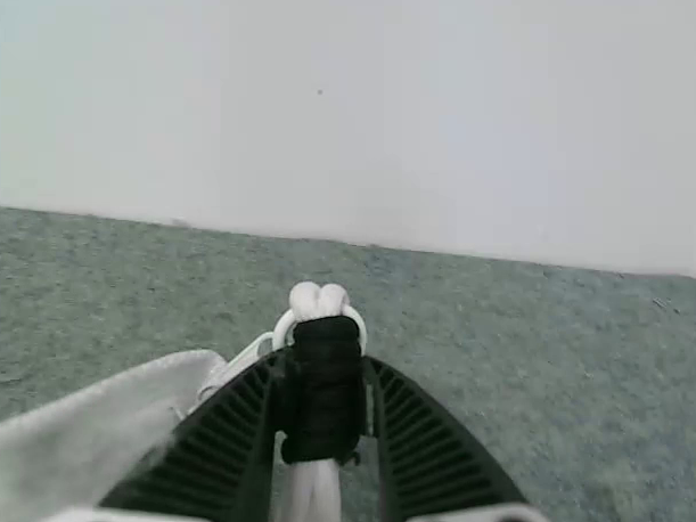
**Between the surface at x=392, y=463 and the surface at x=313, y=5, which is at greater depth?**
surface at x=313, y=5

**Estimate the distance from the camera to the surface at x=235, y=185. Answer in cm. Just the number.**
41.8

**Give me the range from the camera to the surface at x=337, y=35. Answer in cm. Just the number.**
34.2

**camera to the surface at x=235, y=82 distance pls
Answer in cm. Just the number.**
36.0

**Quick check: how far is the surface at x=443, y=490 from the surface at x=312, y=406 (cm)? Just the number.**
4.2

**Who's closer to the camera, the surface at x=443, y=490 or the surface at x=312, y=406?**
surface at x=443, y=490

